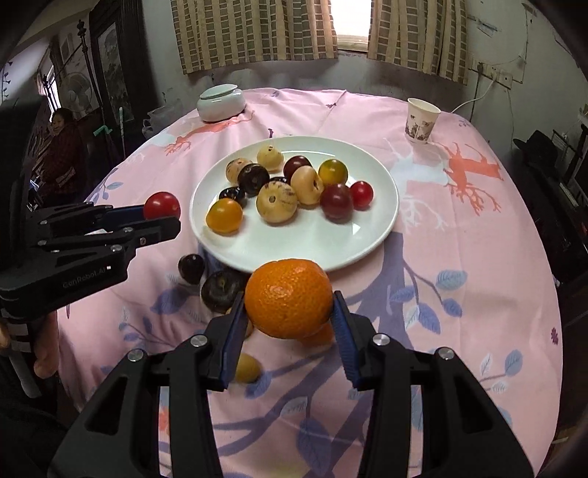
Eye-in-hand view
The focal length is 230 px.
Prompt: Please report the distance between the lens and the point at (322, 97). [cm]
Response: 55.6 cm

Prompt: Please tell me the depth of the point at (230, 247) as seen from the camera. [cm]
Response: 24.2 cm

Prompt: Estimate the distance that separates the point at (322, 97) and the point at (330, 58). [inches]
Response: 22.1 in

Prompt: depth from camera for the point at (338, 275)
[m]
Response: 0.219 m

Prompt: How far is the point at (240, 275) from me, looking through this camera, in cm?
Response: 20.5 cm

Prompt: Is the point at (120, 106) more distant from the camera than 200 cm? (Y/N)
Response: N

